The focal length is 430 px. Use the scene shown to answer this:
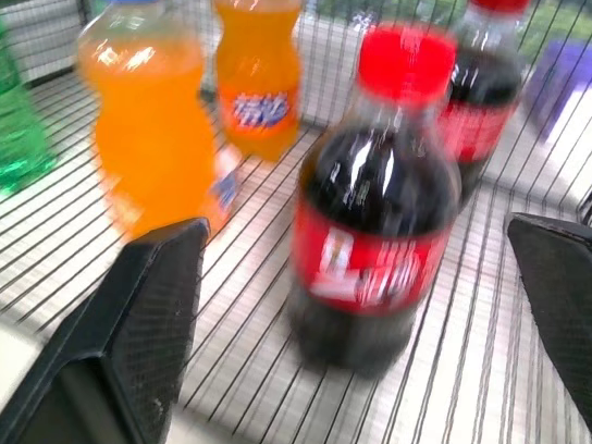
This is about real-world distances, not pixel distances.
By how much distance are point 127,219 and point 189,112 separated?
68 millimetres

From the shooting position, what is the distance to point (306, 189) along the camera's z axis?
0.533ft

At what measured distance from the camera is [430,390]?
212 mm

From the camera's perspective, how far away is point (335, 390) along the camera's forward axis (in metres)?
0.208

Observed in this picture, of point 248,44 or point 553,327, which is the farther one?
point 248,44

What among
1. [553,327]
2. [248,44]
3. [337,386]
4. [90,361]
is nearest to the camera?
[90,361]

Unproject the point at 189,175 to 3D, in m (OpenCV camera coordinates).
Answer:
(-0.056, -0.025, 0.229)

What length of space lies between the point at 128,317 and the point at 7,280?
22.5 cm

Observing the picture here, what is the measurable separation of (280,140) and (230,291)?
13.9 centimetres

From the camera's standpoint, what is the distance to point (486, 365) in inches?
8.82

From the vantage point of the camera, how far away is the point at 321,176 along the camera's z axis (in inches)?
6.14

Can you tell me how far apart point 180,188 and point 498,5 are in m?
0.190

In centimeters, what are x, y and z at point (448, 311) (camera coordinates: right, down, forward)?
(8.8, 5.2, 24.7)

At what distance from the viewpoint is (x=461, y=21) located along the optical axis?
8.82 inches

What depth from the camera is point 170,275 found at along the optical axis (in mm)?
79

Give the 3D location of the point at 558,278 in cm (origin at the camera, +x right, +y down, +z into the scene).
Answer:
(5.0, 1.1, 8.1)

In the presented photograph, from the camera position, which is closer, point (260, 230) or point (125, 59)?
point (125, 59)

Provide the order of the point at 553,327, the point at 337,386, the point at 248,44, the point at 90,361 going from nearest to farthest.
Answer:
the point at 90,361
the point at 553,327
the point at 337,386
the point at 248,44

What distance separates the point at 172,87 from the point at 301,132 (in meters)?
0.192

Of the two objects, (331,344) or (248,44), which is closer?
(331,344)

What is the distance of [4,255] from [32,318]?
2.17 inches

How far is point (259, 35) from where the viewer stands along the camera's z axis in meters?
0.274

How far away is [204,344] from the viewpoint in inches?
8.70
